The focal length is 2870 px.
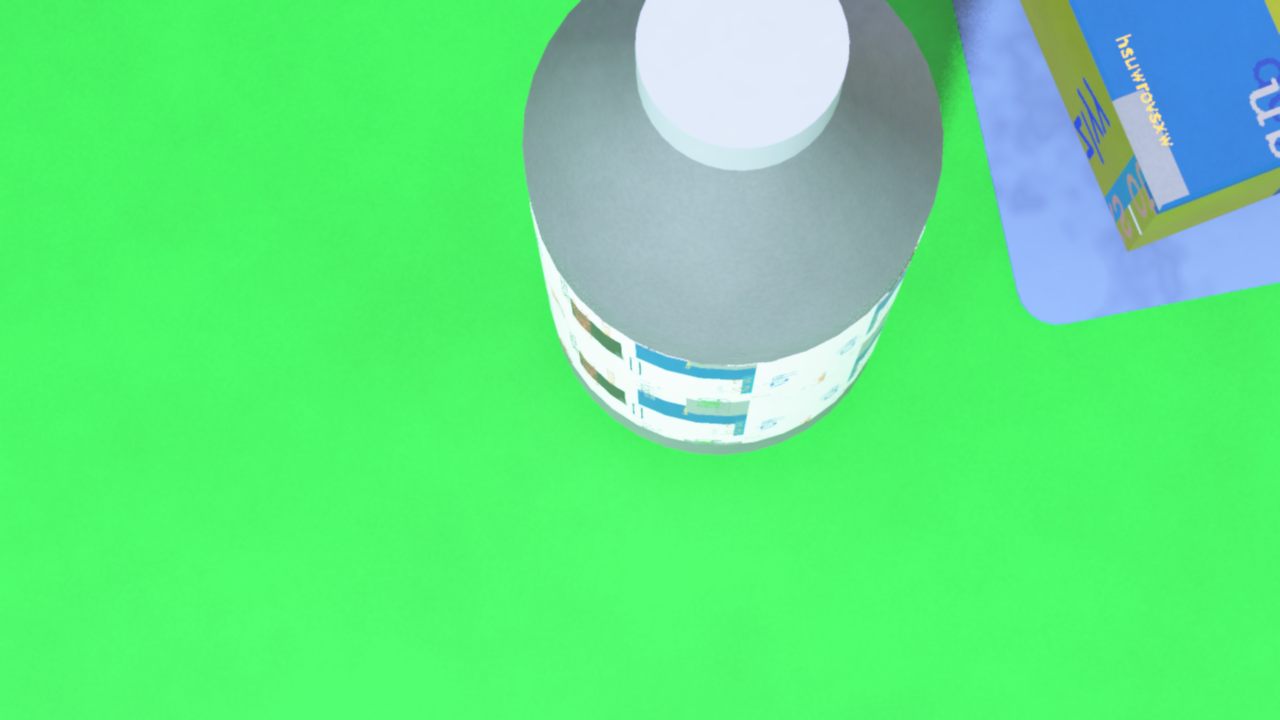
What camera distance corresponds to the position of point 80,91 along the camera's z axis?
1.918 ft

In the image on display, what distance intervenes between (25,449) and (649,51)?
0.719 ft

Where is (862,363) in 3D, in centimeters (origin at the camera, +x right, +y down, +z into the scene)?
(4.2, 0.1, 54.3)

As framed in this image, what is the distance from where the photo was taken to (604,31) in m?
0.441

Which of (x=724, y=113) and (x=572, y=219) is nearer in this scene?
(x=724, y=113)

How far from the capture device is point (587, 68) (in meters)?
0.440

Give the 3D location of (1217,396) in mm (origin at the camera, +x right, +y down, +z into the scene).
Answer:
(115, 7, 572)

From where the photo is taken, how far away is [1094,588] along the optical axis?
566mm

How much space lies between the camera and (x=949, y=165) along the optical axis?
1.905 feet

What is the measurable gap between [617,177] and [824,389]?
0.105 m

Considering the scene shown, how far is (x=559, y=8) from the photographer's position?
587 millimetres

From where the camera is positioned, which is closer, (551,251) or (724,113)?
(724,113)

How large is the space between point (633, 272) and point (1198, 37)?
6.09 inches

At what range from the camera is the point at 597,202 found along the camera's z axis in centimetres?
43.9

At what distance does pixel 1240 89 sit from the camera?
21.33 inches

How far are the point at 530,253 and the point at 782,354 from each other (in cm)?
12.6

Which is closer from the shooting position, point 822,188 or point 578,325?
point 822,188
